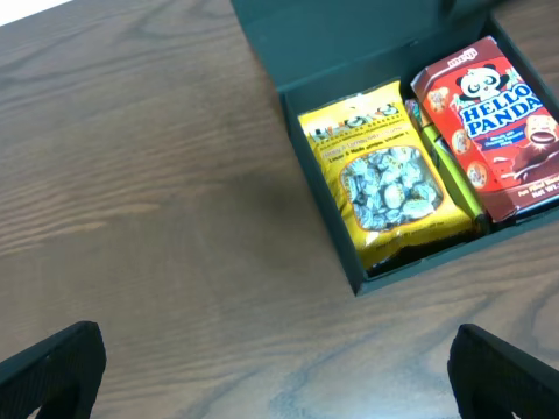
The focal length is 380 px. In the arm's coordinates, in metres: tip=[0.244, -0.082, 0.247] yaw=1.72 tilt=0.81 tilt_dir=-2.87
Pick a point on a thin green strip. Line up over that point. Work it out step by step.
Thin green strip: pixel (454, 175)
Where the gripper would land: (310, 347)
Error right in the picture ≈ 0.127 m
Error up in the picture ≈ 0.136 m
Picture right, in the arm's axes = (cos(yaw), sin(yaw)) = (cos(1.72), sin(1.72)) = (-0.149, 0.989)
Picture up, in the arm's axes = (-sin(yaw), cos(yaw)) = (-0.989, -0.149)
Move = error right · picture right + error up · picture up = 0.127 · (-0.149, 0.989) + 0.136 · (-0.989, -0.149) = (-0.153, 0.105) m
Target = tip + move = (0.244, -0.082) + (-0.153, 0.105) = (0.091, 0.023) m
Distance to move = √((-0.153)² + 0.105²) = 0.186 m
Lined up to begin with (within 0.02 m)? 0.186 ≥ 0.02, so no
